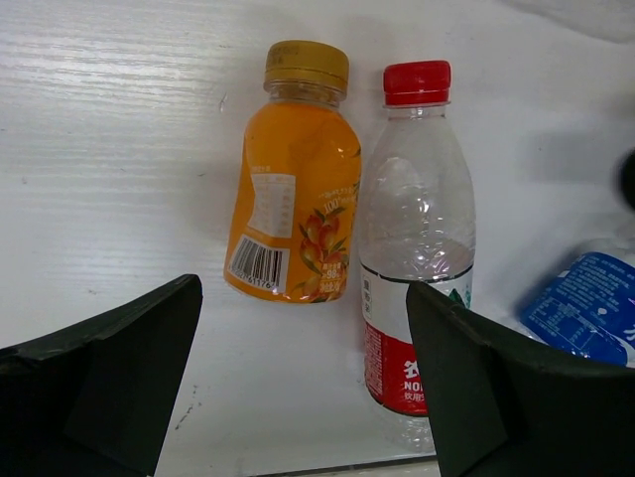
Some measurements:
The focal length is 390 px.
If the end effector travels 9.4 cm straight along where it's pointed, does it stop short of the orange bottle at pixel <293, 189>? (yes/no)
No.
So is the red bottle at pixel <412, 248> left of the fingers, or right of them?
Right.
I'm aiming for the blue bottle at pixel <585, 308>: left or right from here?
Right.
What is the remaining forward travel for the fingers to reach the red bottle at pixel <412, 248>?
4.0 cm.
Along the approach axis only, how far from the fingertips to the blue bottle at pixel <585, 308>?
4.1 cm.
